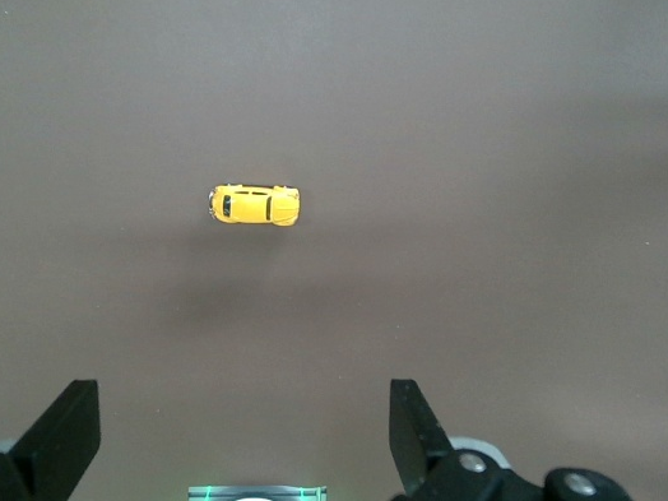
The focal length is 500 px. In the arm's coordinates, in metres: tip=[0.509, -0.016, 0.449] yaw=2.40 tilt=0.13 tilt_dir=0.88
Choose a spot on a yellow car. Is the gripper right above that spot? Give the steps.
Yellow car: at (256, 204)
Going straight down, the gripper lands at: (265, 171)
Gap right in the picture: about -0.011 m
Gap up in the picture: about -0.034 m
Picture right, in the arm's axes = (cos(yaw), sin(yaw)) = (cos(2.40), sin(2.40)) = (-0.737, 0.675)
Picture up, in the arm's axes = (-sin(yaw), cos(yaw)) = (-0.675, -0.737)
Move = gap right * picture right + gap up * picture up = -0.011 * (-0.737, 0.675) + (-0.034) * (-0.675, -0.737) = (0.031, 0.018) m
New position = tip + move = (0.509, -0.016) + (0.031, 0.018) = (0.540, 0.002) m
Length of the move = sqrt(0.031^2 + 0.018^2) = 0.036 m
Lined up (within 0.02 m)? 0.036 >= 0.02, so no
